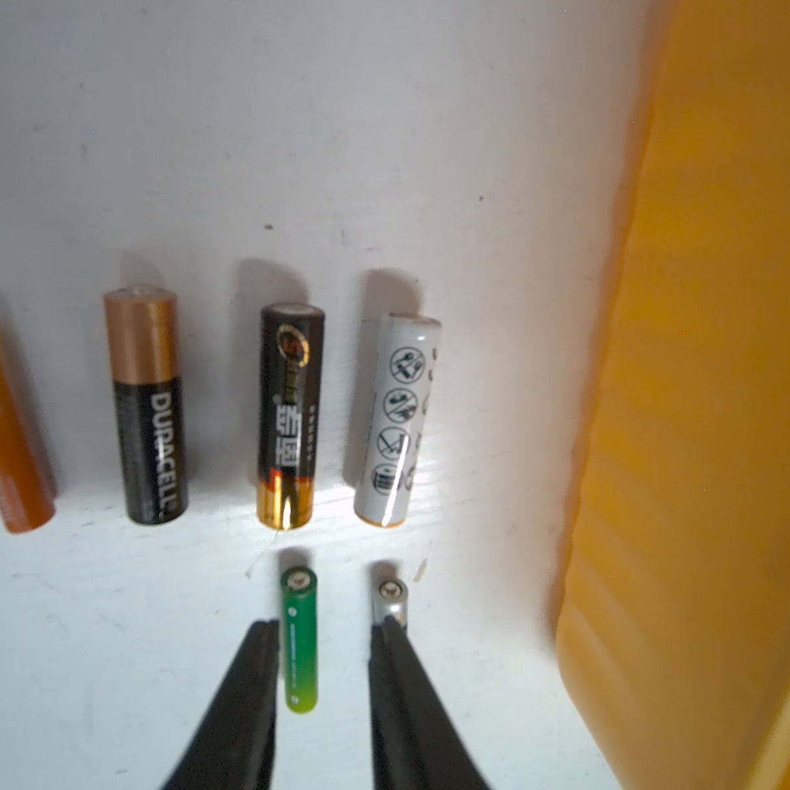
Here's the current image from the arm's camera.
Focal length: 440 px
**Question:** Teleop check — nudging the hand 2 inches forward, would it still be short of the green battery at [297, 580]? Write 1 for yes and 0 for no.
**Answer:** 0

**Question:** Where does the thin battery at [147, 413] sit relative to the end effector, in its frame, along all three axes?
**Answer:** Left 1.5 inches, up 1.7 inches, forward 0.7 inches.

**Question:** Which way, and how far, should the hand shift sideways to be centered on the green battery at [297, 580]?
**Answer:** Left 0.3 inches.

